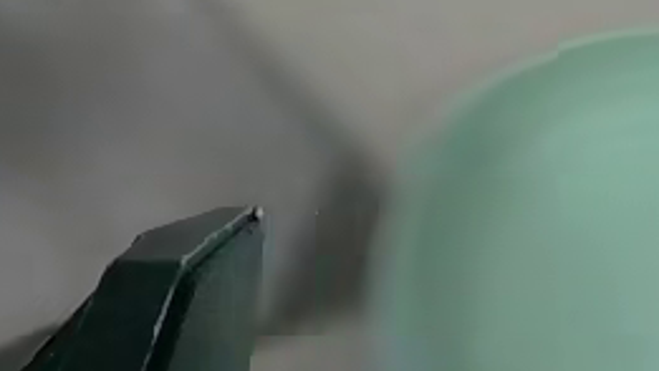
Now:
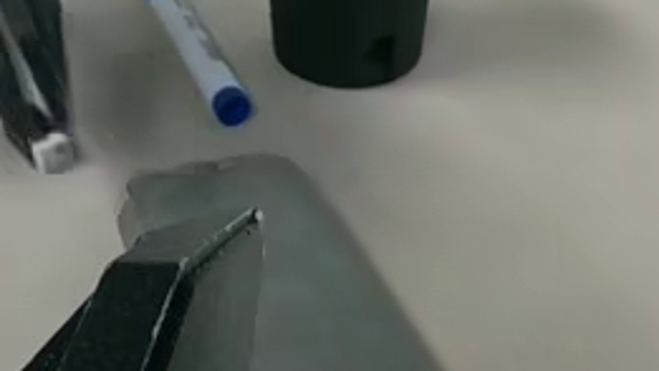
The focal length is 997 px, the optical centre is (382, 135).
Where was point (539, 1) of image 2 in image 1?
out of view
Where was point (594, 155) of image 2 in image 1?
out of view
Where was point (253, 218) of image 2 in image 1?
on the gripper
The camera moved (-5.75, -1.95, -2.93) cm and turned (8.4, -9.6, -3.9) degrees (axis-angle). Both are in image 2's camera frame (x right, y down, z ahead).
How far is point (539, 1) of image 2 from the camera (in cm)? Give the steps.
Same point in image 1: out of view, so can't triangulate
Depth by eye ≈ 42.1 cm
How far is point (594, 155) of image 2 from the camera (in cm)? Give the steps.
Same point in image 1: out of view, so can't triangulate
Depth by eye ≈ 33.3 cm
